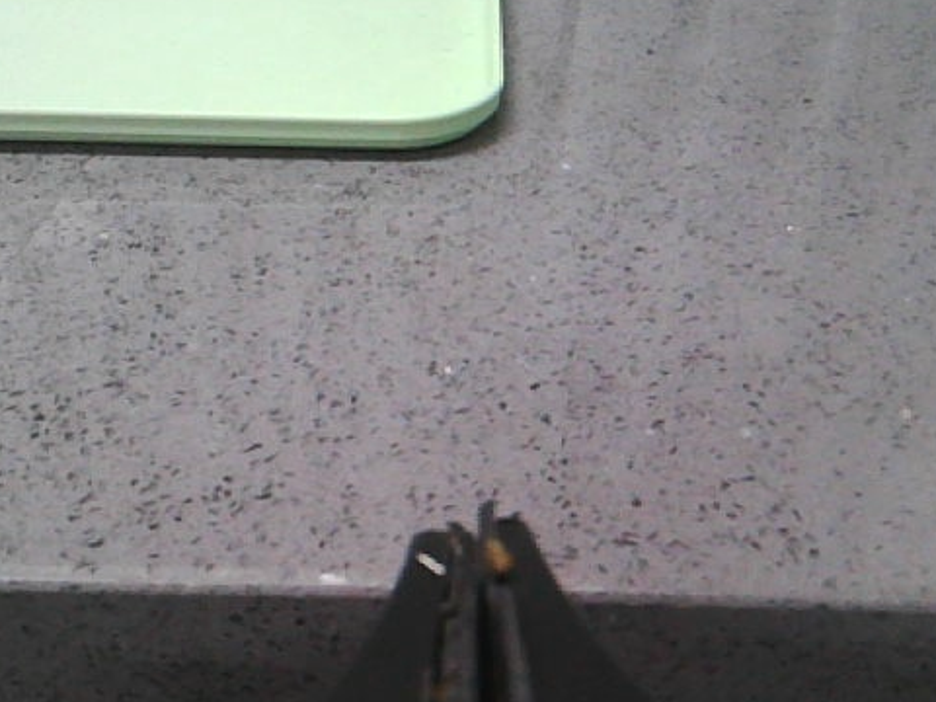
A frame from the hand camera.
### gripper to the tray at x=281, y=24 move?? left right up down fwd back
A. right 0.08 metres; up 0.05 metres; forward 0.32 metres
B. left 0.08 metres; down 0.05 metres; forward 0.32 metres
C. right 0.08 metres; down 0.05 metres; forward 0.32 metres
D. left 0.08 metres; up 0.05 metres; forward 0.32 metres
D. left 0.08 metres; up 0.05 metres; forward 0.32 metres

